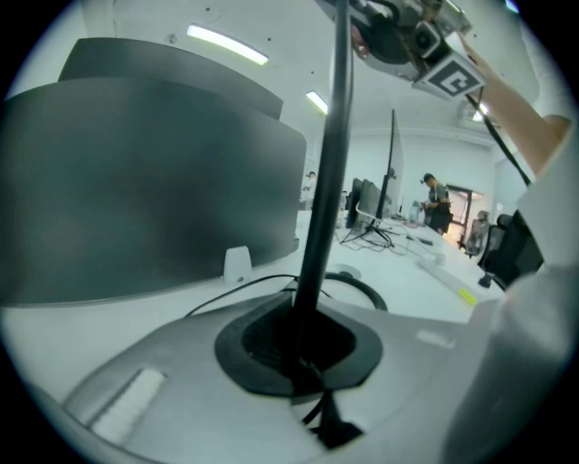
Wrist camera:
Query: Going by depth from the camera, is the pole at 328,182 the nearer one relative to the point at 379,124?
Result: yes
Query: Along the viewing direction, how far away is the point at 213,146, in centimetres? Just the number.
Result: 13.7
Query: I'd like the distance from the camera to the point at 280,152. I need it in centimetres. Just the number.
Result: 20.4
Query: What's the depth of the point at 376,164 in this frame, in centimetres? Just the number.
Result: 303.8
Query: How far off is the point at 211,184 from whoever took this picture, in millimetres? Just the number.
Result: 149
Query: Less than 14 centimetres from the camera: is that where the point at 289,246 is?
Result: no
